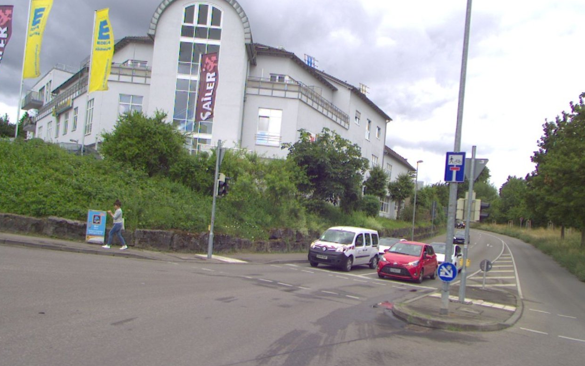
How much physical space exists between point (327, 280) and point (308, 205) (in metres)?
16.1

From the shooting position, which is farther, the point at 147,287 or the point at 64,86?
the point at 64,86

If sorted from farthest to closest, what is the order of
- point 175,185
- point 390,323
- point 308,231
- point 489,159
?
point 308,231
point 175,185
point 489,159
point 390,323

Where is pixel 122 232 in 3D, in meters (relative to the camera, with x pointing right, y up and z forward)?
(-5.81, -1.63, 15.77)

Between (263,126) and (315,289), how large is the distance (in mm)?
26939

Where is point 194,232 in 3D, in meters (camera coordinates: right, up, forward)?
(-4.06, -1.99, 19.10)

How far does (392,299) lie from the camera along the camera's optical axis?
40.2 feet

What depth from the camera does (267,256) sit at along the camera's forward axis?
20418 mm

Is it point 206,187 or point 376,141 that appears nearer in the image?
point 206,187

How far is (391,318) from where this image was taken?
30.4ft

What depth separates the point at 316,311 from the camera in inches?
350

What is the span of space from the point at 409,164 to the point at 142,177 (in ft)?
176

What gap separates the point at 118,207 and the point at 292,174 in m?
14.0

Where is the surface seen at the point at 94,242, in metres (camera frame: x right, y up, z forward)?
(-6.94, -2.02, 16.15)

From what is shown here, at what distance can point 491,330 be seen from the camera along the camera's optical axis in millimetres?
9021

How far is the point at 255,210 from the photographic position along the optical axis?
24.8 meters

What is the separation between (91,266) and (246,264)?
692cm

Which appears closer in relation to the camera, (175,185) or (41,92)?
(175,185)

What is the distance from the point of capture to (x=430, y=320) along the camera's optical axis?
29.3 ft

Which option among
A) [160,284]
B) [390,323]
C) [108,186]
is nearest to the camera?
[390,323]

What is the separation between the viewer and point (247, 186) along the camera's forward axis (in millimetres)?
22113

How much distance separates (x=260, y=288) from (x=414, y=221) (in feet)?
119

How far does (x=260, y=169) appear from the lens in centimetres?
2694
